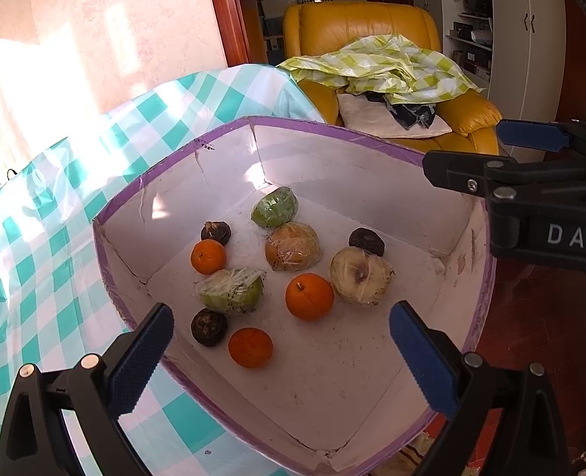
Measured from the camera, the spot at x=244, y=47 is 0.589 m away.
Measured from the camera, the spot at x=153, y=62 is 0.616 m away.
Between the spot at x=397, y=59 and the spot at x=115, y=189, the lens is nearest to the spot at x=115, y=189.
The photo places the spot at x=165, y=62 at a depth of 0.618 m.
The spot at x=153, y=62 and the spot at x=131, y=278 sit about 0.750 m from each other.
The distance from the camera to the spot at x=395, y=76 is 0.820 m.
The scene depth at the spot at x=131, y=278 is 0.245 m.
